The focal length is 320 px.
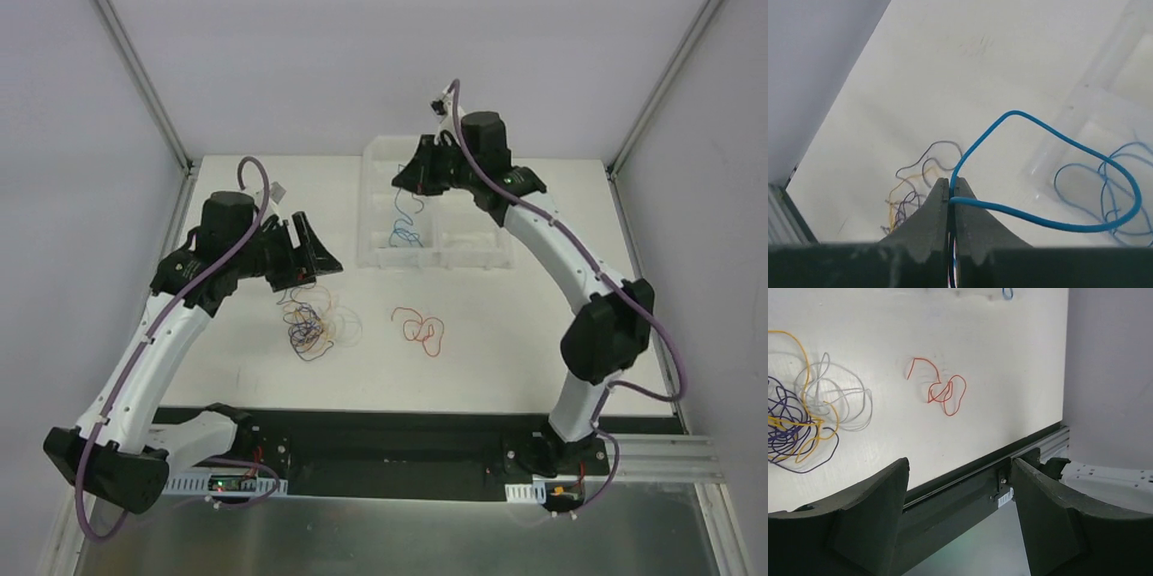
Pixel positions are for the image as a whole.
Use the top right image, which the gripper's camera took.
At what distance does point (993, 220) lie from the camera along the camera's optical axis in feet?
0.311

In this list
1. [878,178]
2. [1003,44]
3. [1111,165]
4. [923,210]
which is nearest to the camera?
[923,210]

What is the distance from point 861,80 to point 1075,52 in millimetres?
419

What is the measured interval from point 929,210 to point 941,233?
0.061 feet

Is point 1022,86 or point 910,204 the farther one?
point 910,204

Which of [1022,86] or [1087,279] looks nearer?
[1087,279]

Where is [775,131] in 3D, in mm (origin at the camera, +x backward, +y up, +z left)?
(-714, 29, 414)

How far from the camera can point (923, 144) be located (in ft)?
1.733

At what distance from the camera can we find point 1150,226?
0.338 m

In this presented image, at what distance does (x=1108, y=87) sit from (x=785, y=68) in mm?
608

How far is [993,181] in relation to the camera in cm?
44.8

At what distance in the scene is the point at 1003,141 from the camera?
1.489 ft

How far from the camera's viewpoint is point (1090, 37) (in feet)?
1.375

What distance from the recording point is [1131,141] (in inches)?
14.26

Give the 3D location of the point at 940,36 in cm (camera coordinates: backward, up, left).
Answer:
(-56.3, 18.7, 3.5)

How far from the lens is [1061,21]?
0.446m

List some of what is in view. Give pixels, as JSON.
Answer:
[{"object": "blue cable", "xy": [1053, 149]}]

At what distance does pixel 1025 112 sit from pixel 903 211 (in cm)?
24.0
